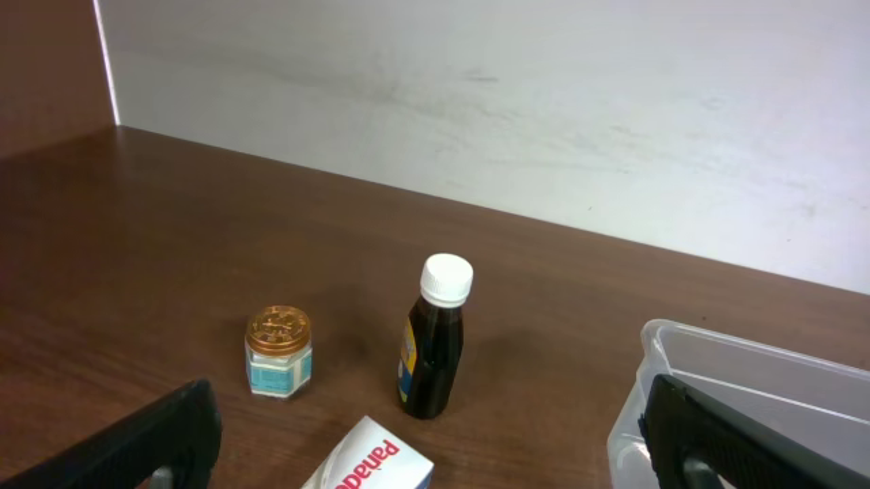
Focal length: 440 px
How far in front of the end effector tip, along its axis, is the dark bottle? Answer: 0.144 m
